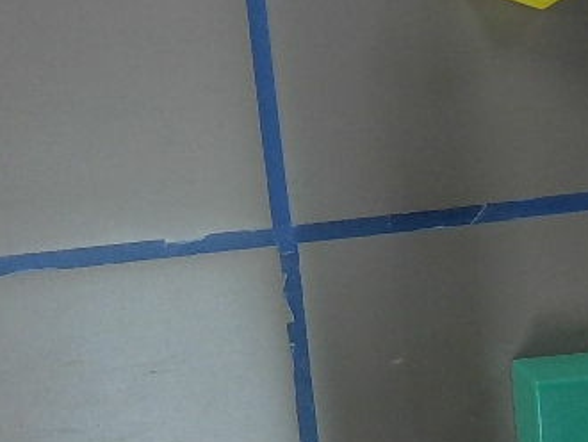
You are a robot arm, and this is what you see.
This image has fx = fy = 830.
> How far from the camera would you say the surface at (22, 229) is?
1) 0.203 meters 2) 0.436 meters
2
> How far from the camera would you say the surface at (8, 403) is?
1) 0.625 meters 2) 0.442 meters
2
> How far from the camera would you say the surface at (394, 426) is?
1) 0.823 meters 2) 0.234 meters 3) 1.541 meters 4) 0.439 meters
4
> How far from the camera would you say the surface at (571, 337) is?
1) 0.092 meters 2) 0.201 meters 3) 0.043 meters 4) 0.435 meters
4
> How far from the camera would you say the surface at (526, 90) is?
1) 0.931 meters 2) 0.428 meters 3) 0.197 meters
2
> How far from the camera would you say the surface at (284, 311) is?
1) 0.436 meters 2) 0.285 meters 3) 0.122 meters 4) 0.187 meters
1
